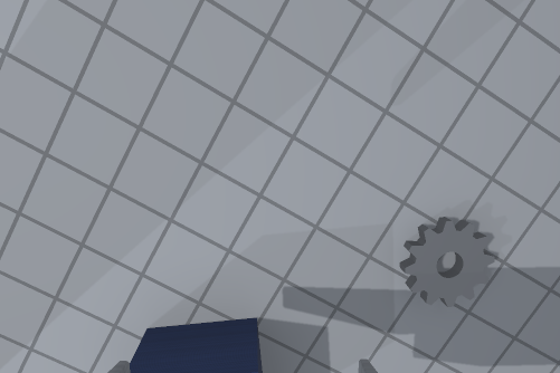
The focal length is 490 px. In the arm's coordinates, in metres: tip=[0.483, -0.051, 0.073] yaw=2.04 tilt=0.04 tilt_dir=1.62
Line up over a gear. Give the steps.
Gear: pixel (462, 268)
Going straight down, the gripper lands at: (247, 281)
Offset right in the picture: about 0.111 m
Offset up in the picture: about 0.009 m
Picture right, in the arm's axes = (cos(yaw), sin(yaw)) = (cos(2.04), sin(2.04)) = (-0.452, 0.892)
Picture up, in the arm's axes = (-sin(yaw), cos(yaw)) = (-0.892, -0.452)
Move = offset right * picture right + offset up * picture up = 0.111 * (-0.452, 0.892) + 0.009 * (-0.892, -0.452) = (-0.058, 0.095) m
Goal = tip + move = (0.483, -0.051) + (-0.058, 0.095) = (0.425, 0.044) m
Distance to move = sqrt((-0.058)^2 + 0.095^2) = 0.111 m
Lined up before moving (within 0.02 m)? 0.111 >= 0.02, so no
